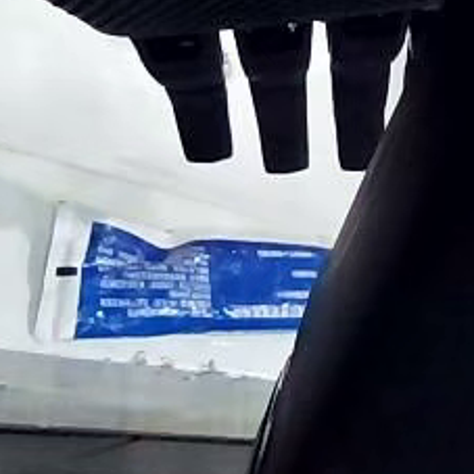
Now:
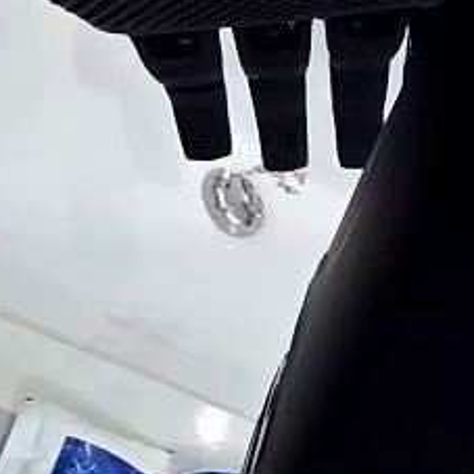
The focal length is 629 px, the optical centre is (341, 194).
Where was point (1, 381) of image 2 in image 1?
[39, 194]
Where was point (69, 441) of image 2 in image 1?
[96, 225]
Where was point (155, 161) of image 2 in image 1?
hidden
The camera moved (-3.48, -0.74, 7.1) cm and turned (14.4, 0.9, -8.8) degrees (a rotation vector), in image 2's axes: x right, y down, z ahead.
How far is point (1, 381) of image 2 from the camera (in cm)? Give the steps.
In image 1: (39, 194)
Lens distortion: small
Corrected for the turn = (39, 194) rotated by (-14.4, -0.9, 8.8) degrees = (11, 306)
Parallax in y = 306 - 381 = -75 px
Pixels from centre = 306 - 194 = 112 px
Depth = (focal length × move down - pixels from centre × move ahead) / parallax = (629 × (-0.74) - 112 × 7.1) / (-75) = (-465.46 - 795.2) / (-75) = -1260.66 / (-75) = 16.8 cm
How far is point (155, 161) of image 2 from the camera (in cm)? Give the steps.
In image 1: hidden, so can't triangulate
Estimated depth ≈ 42.2 cm
